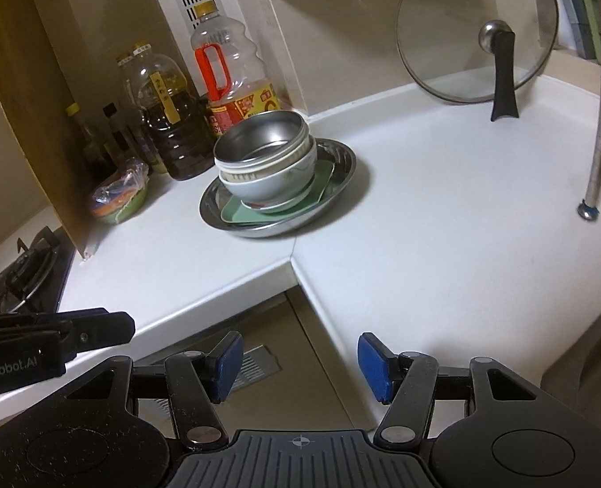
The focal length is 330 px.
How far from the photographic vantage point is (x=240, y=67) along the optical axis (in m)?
0.483

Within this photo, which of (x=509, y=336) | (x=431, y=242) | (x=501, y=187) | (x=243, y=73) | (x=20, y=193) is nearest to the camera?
(x=509, y=336)

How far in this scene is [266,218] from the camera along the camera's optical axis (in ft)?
1.374

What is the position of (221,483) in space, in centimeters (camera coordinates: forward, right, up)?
(4.2, -1.3, -3.8)

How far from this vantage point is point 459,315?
0.809 ft

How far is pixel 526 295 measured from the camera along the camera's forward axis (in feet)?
0.775

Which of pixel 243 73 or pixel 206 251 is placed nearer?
pixel 206 251

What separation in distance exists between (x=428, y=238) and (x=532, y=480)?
0.992ft

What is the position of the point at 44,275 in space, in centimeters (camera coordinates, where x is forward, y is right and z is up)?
(52.1, -51.9, -5.7)

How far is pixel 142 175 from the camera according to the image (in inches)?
22.11

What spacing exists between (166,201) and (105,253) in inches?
5.87

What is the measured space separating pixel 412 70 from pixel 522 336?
1.576 ft

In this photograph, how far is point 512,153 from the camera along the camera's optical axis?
392 mm

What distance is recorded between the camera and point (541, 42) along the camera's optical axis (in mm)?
423

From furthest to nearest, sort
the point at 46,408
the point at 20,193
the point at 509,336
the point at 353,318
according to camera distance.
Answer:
1. the point at 20,193
2. the point at 353,318
3. the point at 509,336
4. the point at 46,408

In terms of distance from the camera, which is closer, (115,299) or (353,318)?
(353,318)

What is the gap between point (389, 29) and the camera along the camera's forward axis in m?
0.453

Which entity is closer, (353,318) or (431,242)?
(353,318)

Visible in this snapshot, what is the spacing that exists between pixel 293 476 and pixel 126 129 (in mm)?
785

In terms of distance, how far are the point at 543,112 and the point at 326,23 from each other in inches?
16.90

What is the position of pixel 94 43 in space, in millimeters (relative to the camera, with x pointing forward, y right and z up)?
(569, -490, 491)

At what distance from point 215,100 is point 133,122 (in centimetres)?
27.2

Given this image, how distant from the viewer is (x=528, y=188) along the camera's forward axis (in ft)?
1.084
